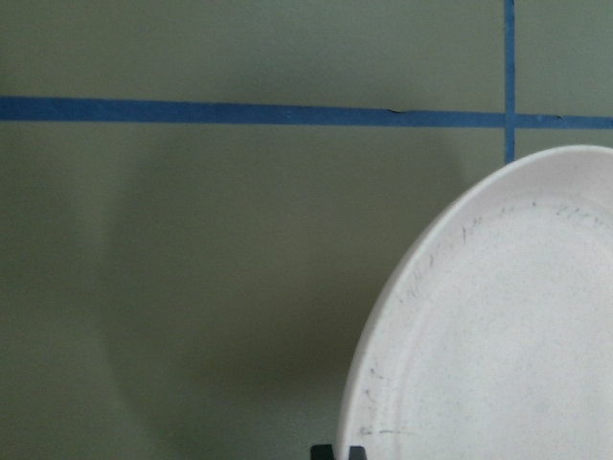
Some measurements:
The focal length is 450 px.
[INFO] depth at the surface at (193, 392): 22 cm
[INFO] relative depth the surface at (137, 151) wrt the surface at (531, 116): -11 cm
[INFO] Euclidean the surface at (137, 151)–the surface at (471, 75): 21 cm
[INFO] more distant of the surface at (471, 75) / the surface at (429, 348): the surface at (471, 75)
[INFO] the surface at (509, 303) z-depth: 21 cm
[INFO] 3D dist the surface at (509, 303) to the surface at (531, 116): 17 cm
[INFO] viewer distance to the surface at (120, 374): 21 cm
